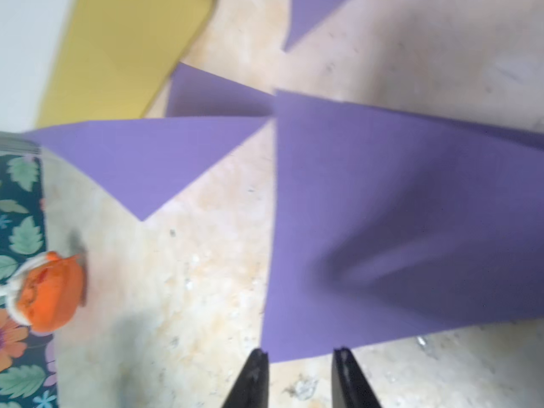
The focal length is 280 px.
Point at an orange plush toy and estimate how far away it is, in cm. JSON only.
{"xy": [43, 292], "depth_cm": 35.6}
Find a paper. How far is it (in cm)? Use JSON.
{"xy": [441, 226], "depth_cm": 11.0}
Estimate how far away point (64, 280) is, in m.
0.368
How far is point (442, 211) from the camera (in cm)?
11.0
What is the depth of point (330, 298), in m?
0.143
